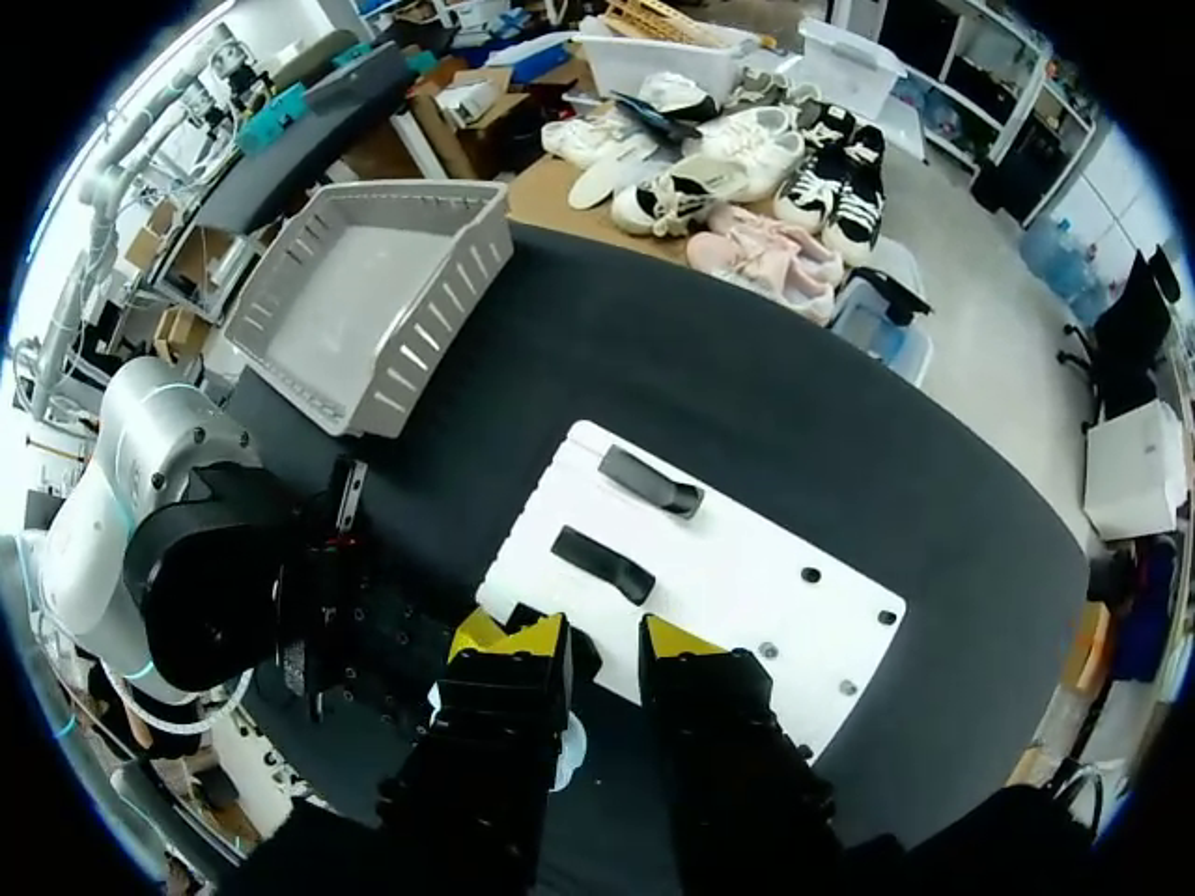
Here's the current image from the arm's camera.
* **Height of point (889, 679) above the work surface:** 0.0 cm.
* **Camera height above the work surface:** 27.8 cm.
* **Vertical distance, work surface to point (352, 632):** 15.9 cm.
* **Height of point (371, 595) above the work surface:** 16.4 cm.
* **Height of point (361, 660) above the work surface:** 15.7 cm.
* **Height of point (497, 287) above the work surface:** 0.0 cm.
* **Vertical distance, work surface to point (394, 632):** 16.1 cm.
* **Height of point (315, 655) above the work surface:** 16.2 cm.
